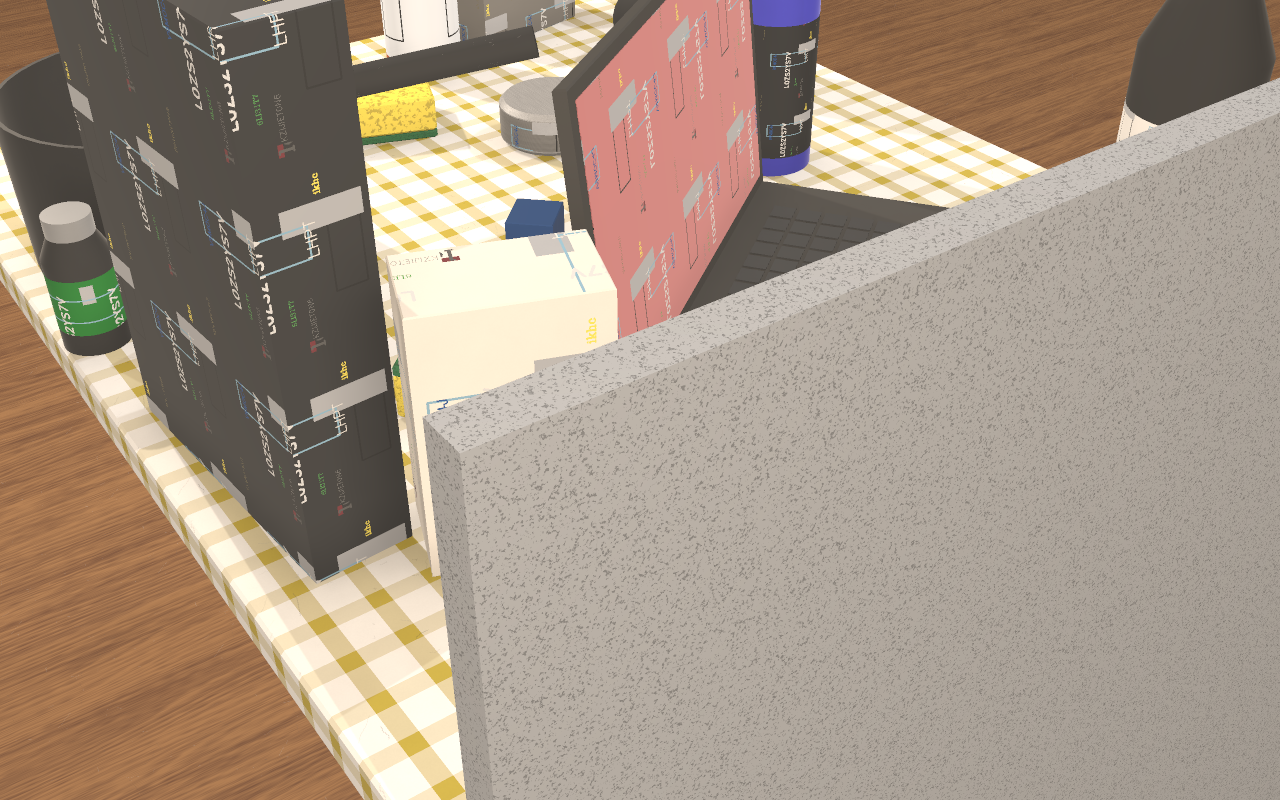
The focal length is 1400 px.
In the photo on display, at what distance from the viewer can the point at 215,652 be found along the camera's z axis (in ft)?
5.48

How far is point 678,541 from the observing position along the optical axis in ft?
1.44

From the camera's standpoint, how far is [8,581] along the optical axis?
1.77m

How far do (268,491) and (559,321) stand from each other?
0.611ft

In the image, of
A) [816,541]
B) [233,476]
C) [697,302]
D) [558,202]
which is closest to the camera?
[816,541]

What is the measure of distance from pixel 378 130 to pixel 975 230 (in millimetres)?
764

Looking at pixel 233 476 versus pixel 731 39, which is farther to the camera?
pixel 731 39

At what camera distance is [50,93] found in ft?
3.28

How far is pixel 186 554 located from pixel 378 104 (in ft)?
2.95

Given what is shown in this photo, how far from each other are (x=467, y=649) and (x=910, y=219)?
0.67 meters

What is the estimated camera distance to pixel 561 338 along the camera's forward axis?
0.66 m

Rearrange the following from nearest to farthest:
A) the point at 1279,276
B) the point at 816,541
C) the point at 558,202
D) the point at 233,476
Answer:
1. the point at 816,541
2. the point at 1279,276
3. the point at 233,476
4. the point at 558,202

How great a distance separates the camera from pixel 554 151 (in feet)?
3.66

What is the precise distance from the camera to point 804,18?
1.02m

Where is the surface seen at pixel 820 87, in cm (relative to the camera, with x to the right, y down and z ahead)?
(15.9, -27.5, 123.2)

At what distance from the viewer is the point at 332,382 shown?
0.66m

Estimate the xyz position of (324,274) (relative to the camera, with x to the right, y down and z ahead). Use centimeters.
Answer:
(-14.2, -5.7, 63.2)

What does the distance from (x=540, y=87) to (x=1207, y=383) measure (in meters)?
0.68

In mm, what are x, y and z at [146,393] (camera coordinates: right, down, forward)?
(-293, -4, 831)

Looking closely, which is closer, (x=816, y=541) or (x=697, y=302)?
(x=816, y=541)

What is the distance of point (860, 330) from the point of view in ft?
1.45

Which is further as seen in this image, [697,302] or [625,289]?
[697,302]

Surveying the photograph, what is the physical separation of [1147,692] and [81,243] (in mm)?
669
